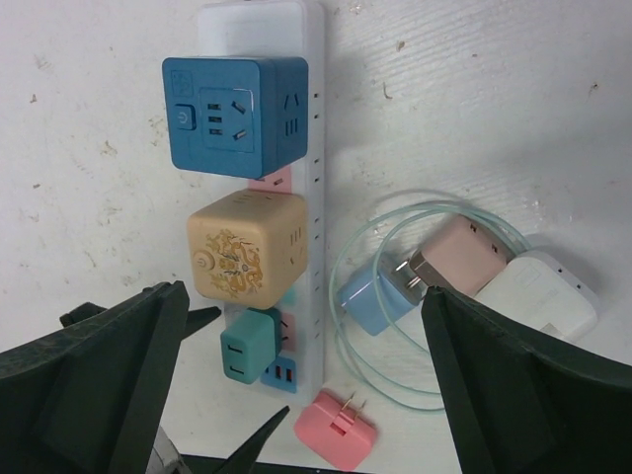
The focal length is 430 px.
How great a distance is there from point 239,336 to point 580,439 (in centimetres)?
25.3

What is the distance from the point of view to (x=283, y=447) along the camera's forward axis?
43.0 cm

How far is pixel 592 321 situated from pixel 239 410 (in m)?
0.33

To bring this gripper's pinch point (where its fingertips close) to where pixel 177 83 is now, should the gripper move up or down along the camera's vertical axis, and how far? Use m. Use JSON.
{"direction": "up", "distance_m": 0.098}

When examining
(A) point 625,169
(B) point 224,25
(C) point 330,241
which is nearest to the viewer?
(A) point 625,169

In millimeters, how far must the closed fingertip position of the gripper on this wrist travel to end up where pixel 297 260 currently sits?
128

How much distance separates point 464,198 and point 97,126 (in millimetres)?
316

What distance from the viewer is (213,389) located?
0.44m

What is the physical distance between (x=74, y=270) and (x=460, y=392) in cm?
46.7

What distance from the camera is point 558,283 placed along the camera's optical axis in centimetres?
24.2

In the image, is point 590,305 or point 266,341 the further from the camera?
point 266,341

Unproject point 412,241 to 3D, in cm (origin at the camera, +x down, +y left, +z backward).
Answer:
(0.3, -6.6, -29.7)

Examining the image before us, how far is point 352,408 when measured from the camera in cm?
37.3

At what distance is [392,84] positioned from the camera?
26.6 centimetres

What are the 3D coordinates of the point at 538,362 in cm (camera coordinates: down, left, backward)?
(2.3, -4.1, -7.8)

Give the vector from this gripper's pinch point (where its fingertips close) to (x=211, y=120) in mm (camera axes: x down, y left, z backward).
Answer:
(-78, 50, -73)

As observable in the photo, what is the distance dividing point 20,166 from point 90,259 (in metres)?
0.12

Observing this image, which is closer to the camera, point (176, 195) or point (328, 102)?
point (328, 102)

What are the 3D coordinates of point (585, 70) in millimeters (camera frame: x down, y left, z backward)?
(-88, -142, -224)

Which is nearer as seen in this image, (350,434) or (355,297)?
(355,297)

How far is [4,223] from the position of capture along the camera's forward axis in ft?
1.61

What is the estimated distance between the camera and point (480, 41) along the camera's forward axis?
9.39 inches

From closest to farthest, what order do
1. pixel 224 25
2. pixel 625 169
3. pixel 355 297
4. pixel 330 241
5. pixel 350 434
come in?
pixel 625 169 < pixel 224 25 < pixel 355 297 < pixel 330 241 < pixel 350 434

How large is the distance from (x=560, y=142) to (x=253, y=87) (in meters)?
0.17

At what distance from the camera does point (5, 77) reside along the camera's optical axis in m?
0.40

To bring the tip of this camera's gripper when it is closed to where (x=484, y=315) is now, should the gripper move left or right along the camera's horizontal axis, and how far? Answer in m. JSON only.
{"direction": "right", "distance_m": 0.046}

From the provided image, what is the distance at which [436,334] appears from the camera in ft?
0.43
